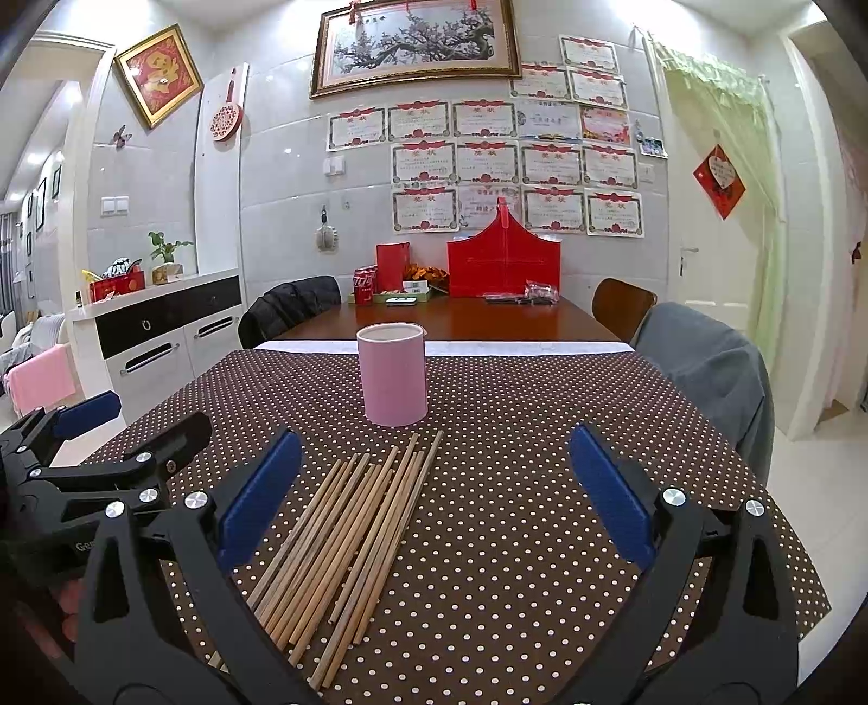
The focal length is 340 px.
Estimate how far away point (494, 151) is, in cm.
124.1
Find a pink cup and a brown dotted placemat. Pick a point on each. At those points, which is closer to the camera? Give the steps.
Pink cup: pixel (390, 348), depth ≈ 36.9 cm
Brown dotted placemat: pixel (508, 581), depth ≈ 18.1 cm
Depths: 18.1 < 36.9
Closer to the camera: brown dotted placemat
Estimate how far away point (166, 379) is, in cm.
101.5
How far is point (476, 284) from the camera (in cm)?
122.4
